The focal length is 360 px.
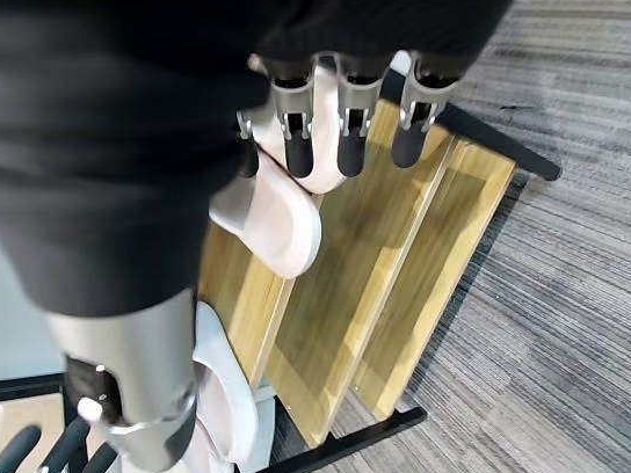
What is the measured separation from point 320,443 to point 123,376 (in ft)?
2.085

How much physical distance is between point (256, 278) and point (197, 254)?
0.397 metres

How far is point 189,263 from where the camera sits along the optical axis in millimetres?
59

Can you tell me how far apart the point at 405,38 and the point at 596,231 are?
0.666m

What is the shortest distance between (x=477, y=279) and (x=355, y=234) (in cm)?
30.4

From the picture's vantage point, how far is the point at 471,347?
71.9 centimetres

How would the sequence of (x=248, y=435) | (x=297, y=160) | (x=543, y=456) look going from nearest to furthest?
(x=297, y=160), (x=248, y=435), (x=543, y=456)

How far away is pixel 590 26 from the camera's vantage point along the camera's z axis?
0.619 meters

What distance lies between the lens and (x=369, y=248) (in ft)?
1.789

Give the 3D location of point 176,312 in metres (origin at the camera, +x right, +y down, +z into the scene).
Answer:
(-0.024, 0.013, 0.061)

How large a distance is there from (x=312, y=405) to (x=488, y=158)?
50.0 centimetres

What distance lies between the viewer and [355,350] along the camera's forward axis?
0.560m

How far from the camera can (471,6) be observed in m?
0.066

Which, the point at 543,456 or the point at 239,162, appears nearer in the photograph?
the point at 239,162

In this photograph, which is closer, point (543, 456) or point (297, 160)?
point (297, 160)

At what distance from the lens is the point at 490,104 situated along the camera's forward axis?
732mm

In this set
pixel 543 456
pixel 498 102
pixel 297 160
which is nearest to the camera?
pixel 297 160

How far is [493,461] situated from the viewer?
0.670 meters

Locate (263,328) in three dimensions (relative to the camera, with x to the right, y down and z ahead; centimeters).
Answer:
(-6.2, 11.0, 43.1)

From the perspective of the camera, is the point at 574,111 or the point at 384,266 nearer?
the point at 384,266

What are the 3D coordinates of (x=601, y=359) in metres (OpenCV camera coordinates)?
(0.425, 0.185, 0.576)

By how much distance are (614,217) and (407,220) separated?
1.076 ft

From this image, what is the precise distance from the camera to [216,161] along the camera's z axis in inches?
2.20
